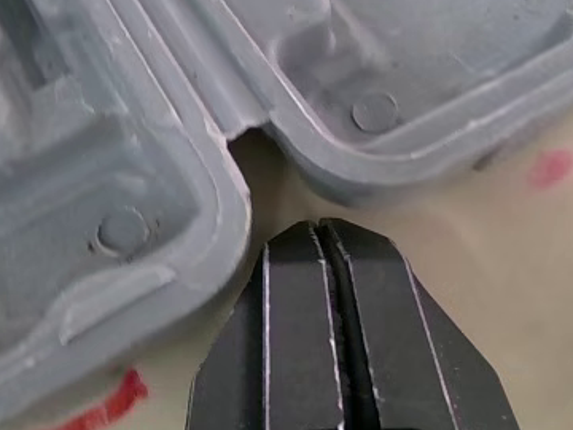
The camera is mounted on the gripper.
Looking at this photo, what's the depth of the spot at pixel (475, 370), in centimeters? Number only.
6.5
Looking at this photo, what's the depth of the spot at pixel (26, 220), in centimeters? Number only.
9.6
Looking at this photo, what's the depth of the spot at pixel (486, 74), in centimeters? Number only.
10.4
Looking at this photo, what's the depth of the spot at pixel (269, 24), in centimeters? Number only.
9.6
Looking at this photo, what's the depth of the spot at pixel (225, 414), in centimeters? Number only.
6.1
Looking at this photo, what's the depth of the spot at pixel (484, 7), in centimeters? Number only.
11.0
